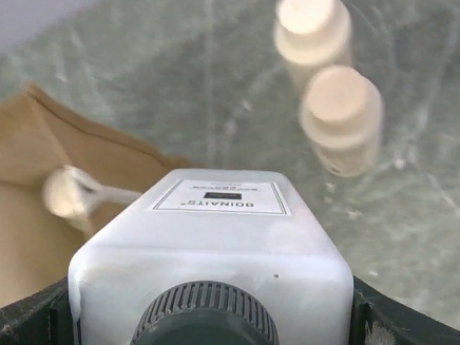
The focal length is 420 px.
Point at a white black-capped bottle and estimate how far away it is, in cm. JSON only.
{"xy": [212, 288], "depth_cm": 9.6}
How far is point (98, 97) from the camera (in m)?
0.60
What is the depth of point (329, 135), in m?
0.36
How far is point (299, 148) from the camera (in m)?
0.49
